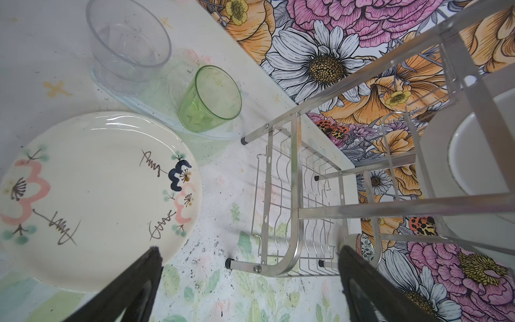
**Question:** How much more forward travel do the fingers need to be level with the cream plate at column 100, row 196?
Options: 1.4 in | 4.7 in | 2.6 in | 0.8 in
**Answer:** 4.7 in

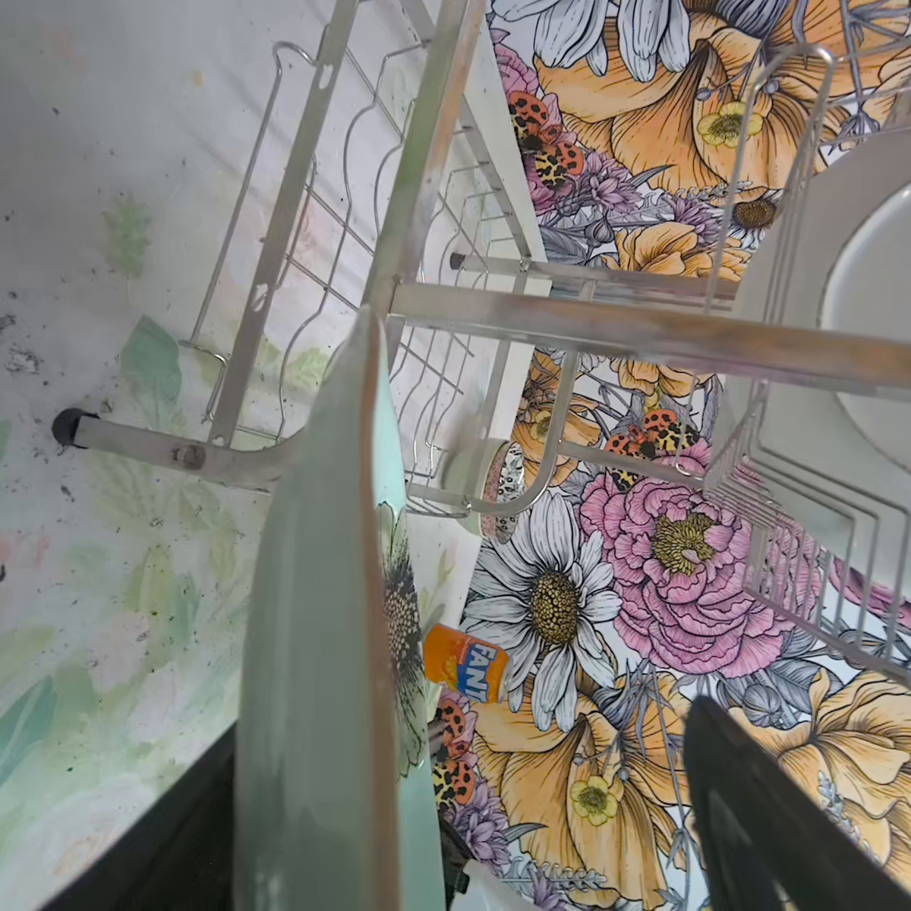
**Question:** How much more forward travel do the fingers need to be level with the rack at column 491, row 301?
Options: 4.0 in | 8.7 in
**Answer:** 4.0 in

